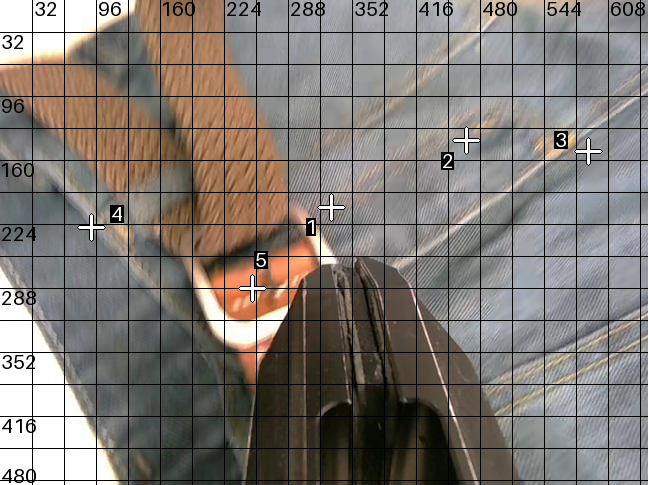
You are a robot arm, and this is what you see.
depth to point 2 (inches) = 6.6
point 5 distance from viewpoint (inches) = 4.3
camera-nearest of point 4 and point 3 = point 4
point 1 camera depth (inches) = 5.9
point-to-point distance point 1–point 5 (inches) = 2.1
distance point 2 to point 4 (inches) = 5.8
